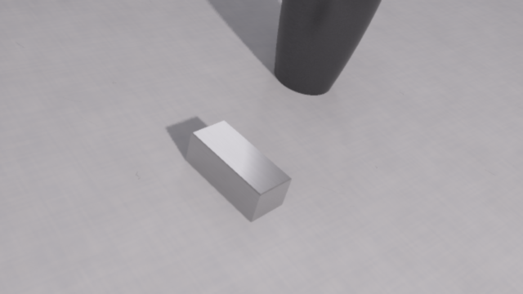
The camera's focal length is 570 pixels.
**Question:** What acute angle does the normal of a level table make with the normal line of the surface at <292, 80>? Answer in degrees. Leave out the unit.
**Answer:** 79

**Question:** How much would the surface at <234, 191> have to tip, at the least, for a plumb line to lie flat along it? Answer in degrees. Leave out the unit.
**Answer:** 0

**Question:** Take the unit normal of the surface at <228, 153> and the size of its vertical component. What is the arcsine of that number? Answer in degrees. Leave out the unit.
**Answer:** 90

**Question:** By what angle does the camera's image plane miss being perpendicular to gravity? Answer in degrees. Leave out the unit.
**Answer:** 52

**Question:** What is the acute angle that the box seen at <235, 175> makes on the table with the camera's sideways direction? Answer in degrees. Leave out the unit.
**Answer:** 45

